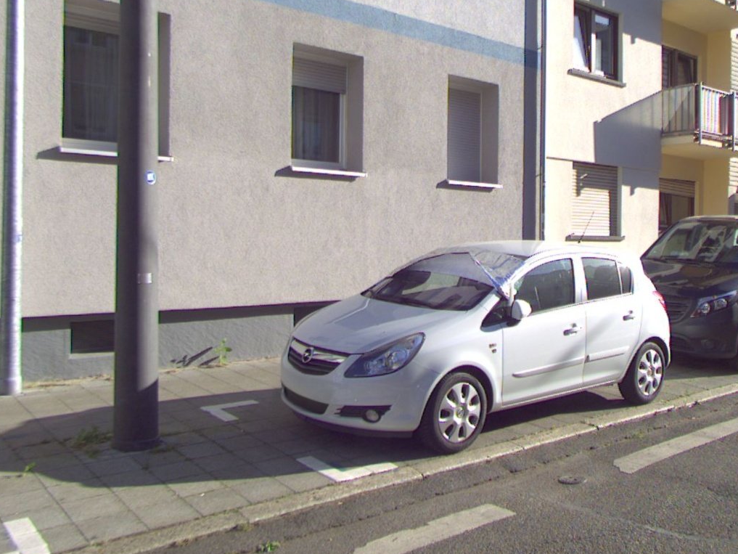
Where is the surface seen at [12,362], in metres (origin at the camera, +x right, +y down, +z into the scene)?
(-3.16, 0.72, 6.67)

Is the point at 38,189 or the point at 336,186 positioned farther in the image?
the point at 336,186

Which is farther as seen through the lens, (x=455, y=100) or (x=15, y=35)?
(x=455, y=100)

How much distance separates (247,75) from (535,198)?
5116 mm

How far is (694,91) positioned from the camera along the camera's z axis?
43.3 feet

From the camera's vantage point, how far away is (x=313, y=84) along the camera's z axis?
9.11m

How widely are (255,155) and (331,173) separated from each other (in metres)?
1.07

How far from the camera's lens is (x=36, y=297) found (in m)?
6.99

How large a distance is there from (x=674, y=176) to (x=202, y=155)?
11.2 m

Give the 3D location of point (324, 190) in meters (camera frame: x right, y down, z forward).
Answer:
(-0.54, -1.02, 8.82)

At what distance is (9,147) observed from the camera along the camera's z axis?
6.57m

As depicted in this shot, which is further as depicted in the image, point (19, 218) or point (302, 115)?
point (302, 115)

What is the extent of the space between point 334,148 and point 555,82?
4.29 meters

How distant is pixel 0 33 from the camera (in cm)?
666

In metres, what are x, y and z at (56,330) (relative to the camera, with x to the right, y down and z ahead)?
(-3.01, 0.49, 7.21)

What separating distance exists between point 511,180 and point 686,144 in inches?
213

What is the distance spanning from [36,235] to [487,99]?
261 inches

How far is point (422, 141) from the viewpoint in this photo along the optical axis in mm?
9727

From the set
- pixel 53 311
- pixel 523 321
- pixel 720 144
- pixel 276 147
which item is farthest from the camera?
pixel 720 144

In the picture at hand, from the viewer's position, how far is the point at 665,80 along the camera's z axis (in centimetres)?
1357

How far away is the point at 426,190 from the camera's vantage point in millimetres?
9830

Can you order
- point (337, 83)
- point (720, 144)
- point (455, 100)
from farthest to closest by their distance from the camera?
point (720, 144)
point (455, 100)
point (337, 83)

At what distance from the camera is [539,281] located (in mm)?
6445
